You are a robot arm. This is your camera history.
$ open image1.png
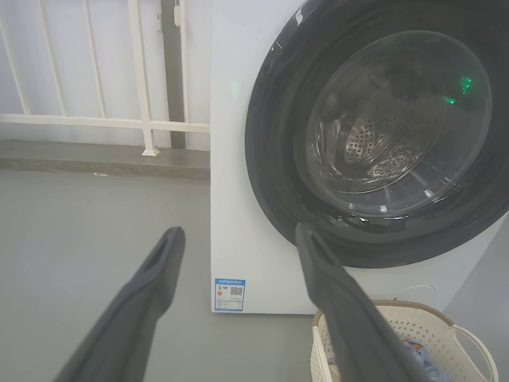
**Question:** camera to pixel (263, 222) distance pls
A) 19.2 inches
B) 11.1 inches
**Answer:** A

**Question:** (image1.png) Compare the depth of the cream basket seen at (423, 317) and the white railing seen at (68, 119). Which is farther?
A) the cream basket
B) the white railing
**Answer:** B

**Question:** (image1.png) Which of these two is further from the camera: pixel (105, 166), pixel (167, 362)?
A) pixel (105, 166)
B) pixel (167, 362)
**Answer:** A

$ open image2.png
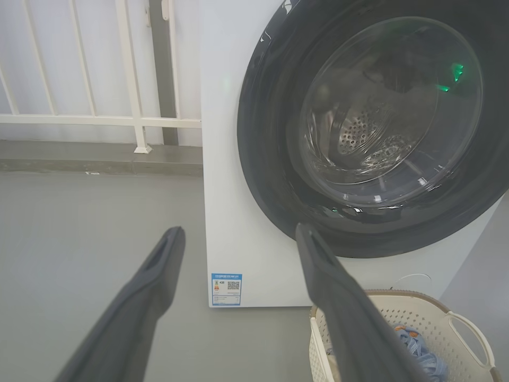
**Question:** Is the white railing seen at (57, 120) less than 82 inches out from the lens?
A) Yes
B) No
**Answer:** A

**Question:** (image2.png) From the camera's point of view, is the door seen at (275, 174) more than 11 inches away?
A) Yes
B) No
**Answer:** A

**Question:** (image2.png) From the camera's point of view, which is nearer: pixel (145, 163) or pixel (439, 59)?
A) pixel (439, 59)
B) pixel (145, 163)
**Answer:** A

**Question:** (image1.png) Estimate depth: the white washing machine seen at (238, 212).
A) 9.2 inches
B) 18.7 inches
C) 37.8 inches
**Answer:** B

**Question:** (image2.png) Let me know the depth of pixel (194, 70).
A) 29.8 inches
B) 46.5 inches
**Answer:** B

